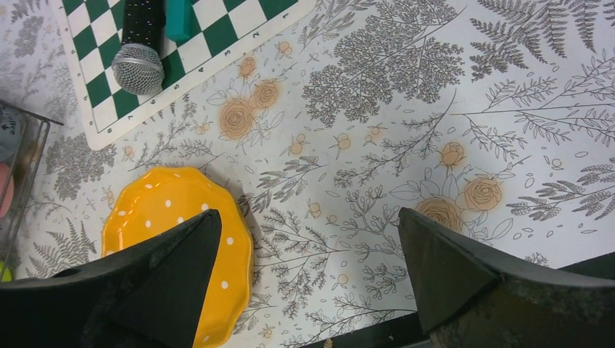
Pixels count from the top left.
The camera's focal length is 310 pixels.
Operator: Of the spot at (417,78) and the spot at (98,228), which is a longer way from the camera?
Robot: the spot at (98,228)
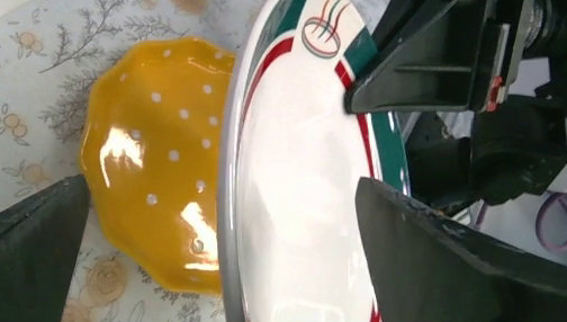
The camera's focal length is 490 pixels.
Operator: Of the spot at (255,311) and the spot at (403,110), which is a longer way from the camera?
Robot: the spot at (403,110)
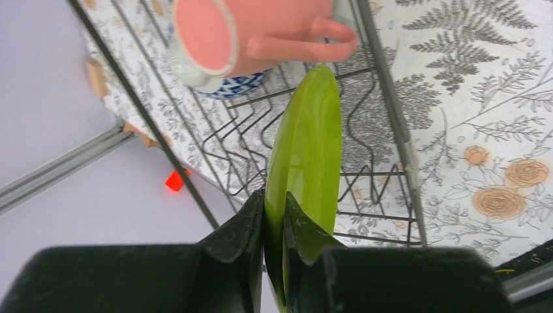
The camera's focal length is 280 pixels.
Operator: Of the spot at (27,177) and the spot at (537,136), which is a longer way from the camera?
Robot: the spot at (27,177)
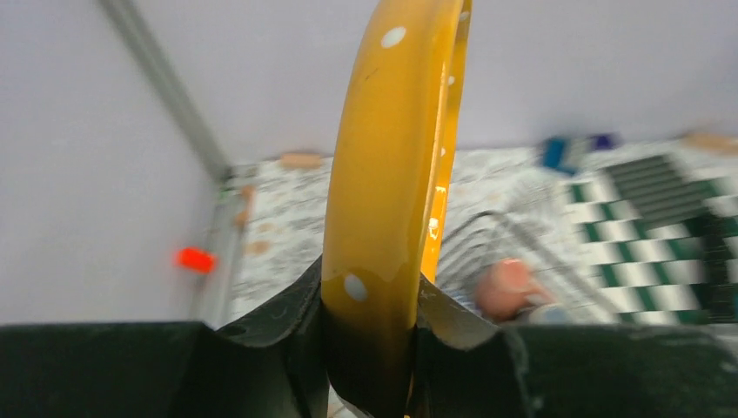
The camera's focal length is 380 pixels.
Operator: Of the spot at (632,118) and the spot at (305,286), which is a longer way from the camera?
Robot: the spot at (632,118)
